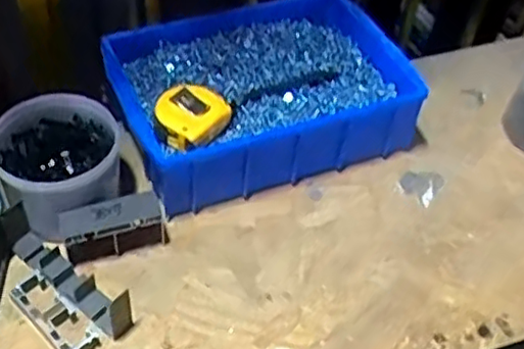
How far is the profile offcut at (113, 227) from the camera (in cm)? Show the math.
Edges: (62, 237), (164, 211)
Actual size: about 9.7 cm
Apparent size = sqrt((164 - 62)^2 + (237 - 211)^2) = 105 px
Focal length: about 690 px
Depth = focal length * actual size / apparent size = 690 * 9.7 / 105 = 63.7 cm
